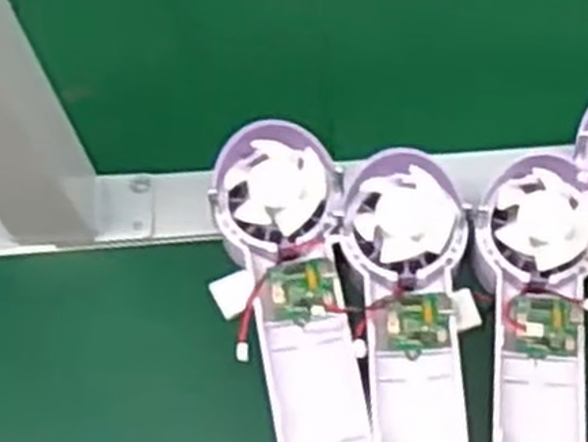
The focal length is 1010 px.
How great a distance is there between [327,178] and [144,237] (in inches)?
4.22

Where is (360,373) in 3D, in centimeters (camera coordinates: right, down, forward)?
(3.1, 7.1, 47.1)

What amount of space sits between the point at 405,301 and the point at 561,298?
0.08 meters

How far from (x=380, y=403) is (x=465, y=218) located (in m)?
0.10

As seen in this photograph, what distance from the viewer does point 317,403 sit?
1.540 ft

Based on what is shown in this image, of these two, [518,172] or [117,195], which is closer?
[518,172]

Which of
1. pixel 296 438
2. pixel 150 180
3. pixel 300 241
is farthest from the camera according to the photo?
pixel 150 180

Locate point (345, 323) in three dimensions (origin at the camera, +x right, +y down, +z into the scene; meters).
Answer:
(0.025, 0.049, 0.484)

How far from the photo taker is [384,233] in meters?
0.49

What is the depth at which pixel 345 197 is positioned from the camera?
19.77 inches

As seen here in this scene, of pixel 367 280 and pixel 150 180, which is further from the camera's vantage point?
pixel 150 180

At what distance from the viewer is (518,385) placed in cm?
47.3

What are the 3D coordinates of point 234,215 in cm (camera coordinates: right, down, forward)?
(-2.9, -0.3, 50.5)

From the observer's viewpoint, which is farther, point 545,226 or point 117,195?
point 117,195

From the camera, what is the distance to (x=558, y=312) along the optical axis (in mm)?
475

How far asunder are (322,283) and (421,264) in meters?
0.05

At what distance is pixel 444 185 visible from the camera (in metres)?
0.49

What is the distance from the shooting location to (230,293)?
51.6cm

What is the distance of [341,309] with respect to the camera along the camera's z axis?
1.586 ft

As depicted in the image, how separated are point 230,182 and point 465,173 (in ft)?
0.38

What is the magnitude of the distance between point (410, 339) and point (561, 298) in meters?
0.08

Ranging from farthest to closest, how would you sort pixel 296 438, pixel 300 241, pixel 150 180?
pixel 150 180 → pixel 300 241 → pixel 296 438

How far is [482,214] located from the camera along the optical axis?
49.2 centimetres
